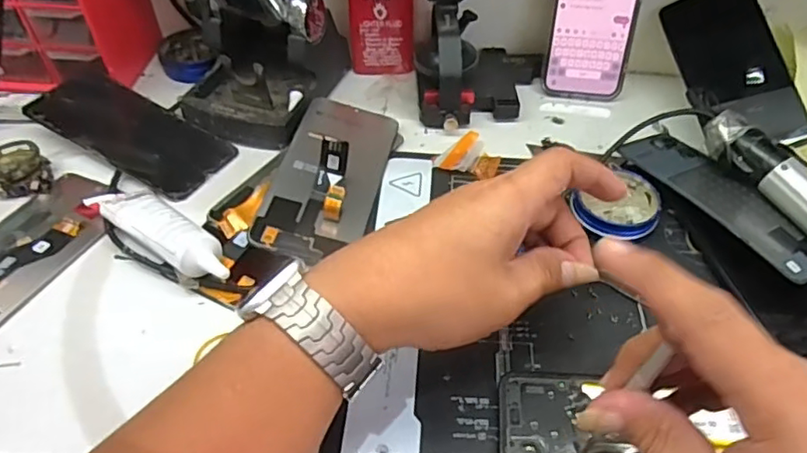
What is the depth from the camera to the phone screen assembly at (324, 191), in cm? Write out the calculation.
Edges: (366, 110), (307, 265)
Physical size across the view ≈ 12.4 cm
Size in the image = sqrt((366 - 307)^2 + (265 - 110)^2) = 166 px
Focal length ≈ 600 px
Distance from the camera = focal length * physical size / size in the image = 600 * 12.4 / 166 = 44.8 cm
